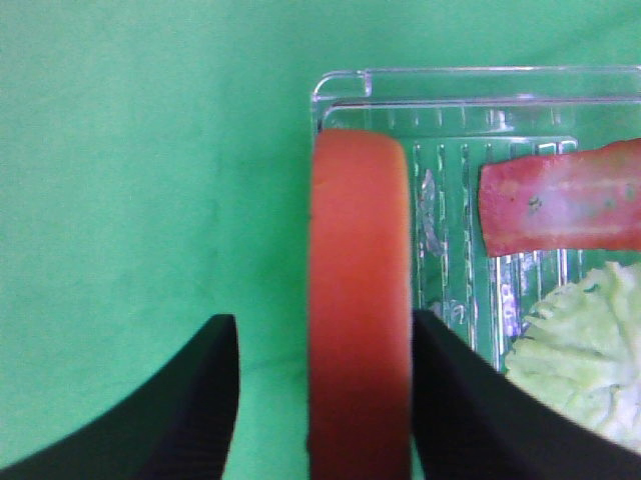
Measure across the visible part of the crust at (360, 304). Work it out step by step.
Physical size ~ 2.0 cm
Opposite edges: (307, 304), (410, 304)
Apparent size = 410 - 307 = 103 px
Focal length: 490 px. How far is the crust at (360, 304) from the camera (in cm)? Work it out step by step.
Depth = focal length * physical size / apparent size = 490 * 2.0 / 103 = 9.5 cm
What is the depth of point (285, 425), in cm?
22.1
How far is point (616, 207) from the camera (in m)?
0.21
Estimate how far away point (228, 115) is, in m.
0.22
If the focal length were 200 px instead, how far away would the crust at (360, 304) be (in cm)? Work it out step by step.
Depth = focal length * physical size / apparent size = 200 * 2.0 / 103 = 3.9 cm
